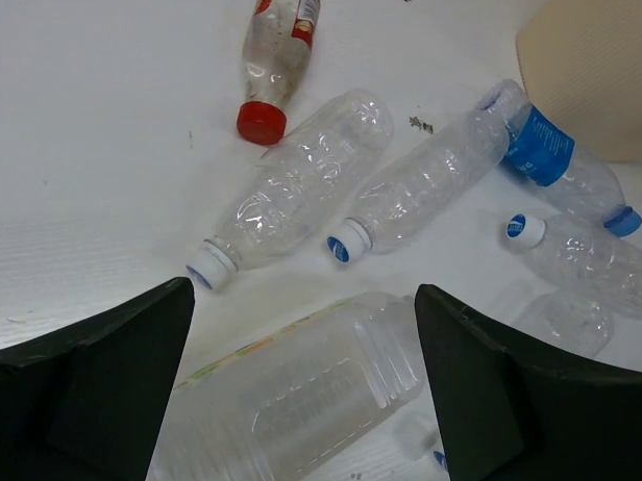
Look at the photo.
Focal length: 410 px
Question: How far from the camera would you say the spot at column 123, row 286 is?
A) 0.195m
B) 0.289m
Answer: B

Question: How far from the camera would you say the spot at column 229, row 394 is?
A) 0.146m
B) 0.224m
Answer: B

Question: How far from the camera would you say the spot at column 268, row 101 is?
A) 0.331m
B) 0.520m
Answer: A

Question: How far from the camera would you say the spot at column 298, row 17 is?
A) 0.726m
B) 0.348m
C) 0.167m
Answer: B

